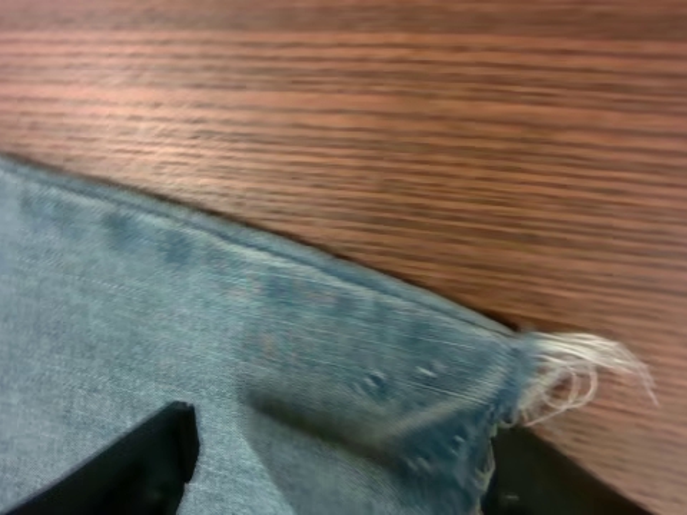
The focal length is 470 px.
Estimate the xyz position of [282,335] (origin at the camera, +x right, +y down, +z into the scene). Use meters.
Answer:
(-0.014, 0.018, 0.107)

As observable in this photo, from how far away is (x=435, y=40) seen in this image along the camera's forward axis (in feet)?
0.304

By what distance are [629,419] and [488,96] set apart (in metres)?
0.070

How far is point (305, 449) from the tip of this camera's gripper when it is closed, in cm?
1.8

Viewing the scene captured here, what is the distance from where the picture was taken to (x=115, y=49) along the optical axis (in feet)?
0.356

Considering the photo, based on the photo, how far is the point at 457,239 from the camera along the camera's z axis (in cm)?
9.6

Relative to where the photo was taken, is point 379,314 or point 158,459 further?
point 379,314

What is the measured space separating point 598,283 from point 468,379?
32mm

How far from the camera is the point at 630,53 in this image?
0.085 metres

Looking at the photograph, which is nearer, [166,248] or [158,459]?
[158,459]

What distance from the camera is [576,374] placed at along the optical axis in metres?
0.093

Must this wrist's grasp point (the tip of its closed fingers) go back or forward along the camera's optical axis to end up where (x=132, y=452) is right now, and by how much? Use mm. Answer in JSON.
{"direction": "back", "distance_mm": 27}

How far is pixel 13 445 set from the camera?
0.129 metres

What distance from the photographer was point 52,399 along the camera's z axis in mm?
124

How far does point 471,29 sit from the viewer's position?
0.091m

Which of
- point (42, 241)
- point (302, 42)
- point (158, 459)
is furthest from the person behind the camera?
point (42, 241)

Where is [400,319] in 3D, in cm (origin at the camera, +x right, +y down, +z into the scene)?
(1.2, 1.3, 10.0)

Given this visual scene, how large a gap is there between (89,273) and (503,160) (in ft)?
0.335

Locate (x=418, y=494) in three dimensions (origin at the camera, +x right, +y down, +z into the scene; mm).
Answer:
(17, 53, 104)

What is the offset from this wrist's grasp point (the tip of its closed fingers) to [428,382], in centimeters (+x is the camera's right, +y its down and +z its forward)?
(2.1, -0.8, 0.5)

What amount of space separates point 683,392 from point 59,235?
0.145 meters

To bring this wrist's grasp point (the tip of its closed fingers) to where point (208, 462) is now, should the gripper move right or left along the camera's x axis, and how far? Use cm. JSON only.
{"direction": "left", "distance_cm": 3.1}

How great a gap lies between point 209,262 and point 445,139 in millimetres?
60

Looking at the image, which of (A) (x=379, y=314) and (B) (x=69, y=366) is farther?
(B) (x=69, y=366)

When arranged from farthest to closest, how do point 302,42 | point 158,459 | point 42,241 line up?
point 42,241, point 302,42, point 158,459

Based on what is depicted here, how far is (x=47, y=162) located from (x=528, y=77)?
115mm

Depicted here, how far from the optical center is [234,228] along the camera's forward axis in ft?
0.350
